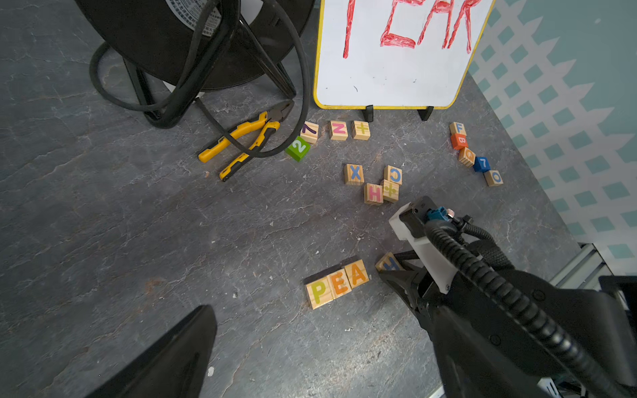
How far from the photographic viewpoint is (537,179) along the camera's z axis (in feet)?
1.90

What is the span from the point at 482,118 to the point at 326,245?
1.746 ft

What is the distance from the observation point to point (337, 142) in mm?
402

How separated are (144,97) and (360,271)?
37.6cm

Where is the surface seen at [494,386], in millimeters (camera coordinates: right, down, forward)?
(48, 48, 62)

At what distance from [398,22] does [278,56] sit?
20.6 cm

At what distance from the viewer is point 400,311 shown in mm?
334

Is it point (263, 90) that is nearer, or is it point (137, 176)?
point (137, 176)

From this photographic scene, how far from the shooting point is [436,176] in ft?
1.46

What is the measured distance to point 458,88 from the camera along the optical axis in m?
0.48

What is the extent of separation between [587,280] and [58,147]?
944mm

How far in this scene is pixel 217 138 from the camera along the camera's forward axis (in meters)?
0.34

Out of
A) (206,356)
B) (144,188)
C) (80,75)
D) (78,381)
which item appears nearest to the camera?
(206,356)

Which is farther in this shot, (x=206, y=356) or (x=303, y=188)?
(x=303, y=188)

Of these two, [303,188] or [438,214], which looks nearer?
[438,214]

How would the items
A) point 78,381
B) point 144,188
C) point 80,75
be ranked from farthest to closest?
point 80,75 > point 144,188 > point 78,381

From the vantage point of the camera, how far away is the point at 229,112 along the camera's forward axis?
0.36 metres

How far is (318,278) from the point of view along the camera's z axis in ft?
1.03

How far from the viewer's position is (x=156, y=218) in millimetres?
281

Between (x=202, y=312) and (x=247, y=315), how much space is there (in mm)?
210

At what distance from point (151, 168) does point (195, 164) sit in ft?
0.17

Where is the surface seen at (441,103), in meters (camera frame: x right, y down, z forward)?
(0.268, -0.196, 0.481)

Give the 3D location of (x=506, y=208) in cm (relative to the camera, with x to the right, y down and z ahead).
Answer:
(40.5, 1.8, 47.7)
